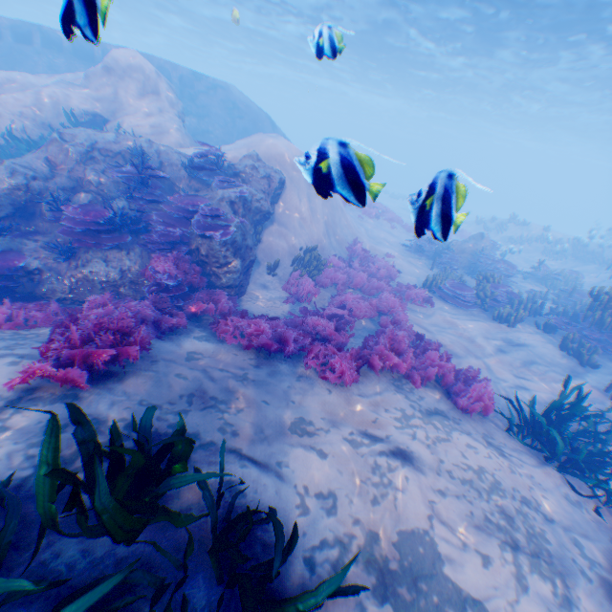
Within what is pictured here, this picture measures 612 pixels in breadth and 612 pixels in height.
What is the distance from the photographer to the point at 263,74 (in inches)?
2007

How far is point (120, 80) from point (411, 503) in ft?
56.3

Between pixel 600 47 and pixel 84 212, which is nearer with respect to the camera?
pixel 84 212

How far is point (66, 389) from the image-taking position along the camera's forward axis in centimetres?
359

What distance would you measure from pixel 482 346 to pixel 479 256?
27.9 feet

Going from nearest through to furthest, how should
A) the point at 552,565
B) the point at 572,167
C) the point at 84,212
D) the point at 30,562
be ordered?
the point at 30,562 → the point at 552,565 → the point at 84,212 → the point at 572,167

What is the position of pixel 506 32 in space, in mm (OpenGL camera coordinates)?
(12449, 17025, -19016)

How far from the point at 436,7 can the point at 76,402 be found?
85.0 feet

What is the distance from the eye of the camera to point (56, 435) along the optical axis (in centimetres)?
217

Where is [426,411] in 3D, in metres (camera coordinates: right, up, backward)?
(2.16, -1.90, -5.50)

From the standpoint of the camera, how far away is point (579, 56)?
1994 cm

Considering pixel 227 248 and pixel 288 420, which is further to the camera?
pixel 227 248

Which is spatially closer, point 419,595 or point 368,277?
point 419,595

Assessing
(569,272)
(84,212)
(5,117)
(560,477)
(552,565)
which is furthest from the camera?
(569,272)

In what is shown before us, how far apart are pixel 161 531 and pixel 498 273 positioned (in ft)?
56.5

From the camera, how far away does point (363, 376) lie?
598 cm

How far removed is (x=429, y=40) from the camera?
75.0 feet

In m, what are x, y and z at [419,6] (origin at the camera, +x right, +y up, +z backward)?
(6.83, 18.06, -18.44)

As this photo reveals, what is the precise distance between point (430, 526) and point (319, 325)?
166 inches

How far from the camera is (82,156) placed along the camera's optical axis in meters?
8.24

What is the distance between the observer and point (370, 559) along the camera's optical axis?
315cm

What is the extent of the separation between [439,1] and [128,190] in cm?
2111

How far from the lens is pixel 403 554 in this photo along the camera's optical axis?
10.9 feet
